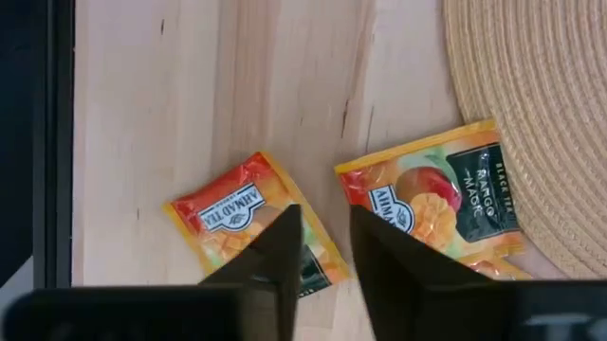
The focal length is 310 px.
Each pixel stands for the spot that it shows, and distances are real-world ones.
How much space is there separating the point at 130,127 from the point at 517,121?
0.604 ft

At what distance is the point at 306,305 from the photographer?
0.525 feet

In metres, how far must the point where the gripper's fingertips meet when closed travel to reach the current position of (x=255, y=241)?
0.04

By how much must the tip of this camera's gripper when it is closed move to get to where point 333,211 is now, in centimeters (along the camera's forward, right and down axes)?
(4.3, 0.4, 0.2)

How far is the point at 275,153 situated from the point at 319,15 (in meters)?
0.07

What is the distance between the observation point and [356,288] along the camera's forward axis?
15.8cm

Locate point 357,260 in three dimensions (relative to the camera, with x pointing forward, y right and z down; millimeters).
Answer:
(97, 17, 28)

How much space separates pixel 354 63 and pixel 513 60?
0.235 ft

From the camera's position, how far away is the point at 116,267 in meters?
0.16

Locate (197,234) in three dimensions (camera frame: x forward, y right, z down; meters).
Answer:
(0.150, -0.051, 0.031)

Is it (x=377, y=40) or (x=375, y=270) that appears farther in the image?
(x=377, y=40)

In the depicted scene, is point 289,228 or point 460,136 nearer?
point 289,228

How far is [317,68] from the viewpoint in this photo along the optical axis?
14.3 centimetres

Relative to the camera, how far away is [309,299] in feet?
0.52

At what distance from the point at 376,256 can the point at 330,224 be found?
0.07 meters

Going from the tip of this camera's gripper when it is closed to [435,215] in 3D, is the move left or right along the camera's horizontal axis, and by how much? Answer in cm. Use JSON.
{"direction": "right", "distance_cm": 5.2}

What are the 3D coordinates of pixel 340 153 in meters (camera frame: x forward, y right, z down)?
(0.148, 0.018, -0.008)

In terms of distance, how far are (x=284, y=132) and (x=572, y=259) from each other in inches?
6.06

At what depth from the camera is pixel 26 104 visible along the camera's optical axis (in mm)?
152

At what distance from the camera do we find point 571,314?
36 mm

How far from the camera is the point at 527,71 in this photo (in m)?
0.14

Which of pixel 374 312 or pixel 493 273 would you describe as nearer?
pixel 374 312

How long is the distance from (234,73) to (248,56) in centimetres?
1.0

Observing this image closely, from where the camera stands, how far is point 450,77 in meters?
0.14

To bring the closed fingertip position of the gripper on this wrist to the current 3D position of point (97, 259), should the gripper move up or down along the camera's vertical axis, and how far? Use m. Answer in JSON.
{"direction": "down", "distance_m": 0.029}
